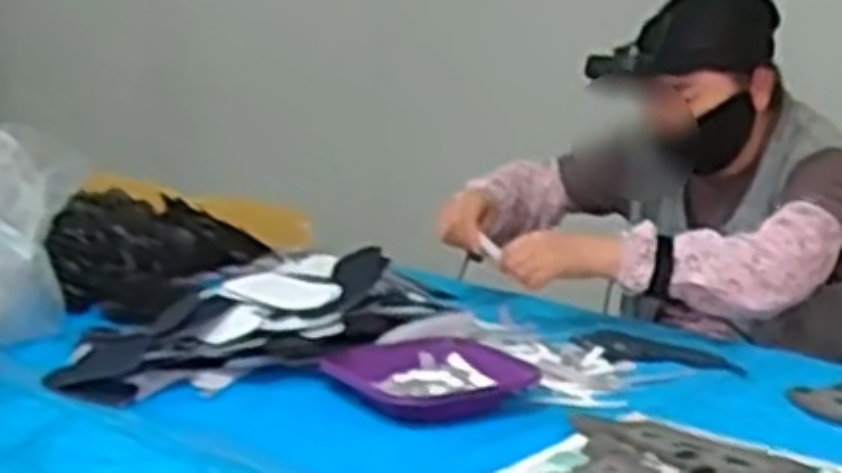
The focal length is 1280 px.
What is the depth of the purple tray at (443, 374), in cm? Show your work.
Opposite edges: (339, 387), (538, 369)
Real size ≈ 20.3 cm
Apparent size = √((538 - 339)² + (387 - 369)²) = 200 px
Distance from the camera = focal length × real size / apparent size = 1280 × 20.3 / 200 = 129.9 cm
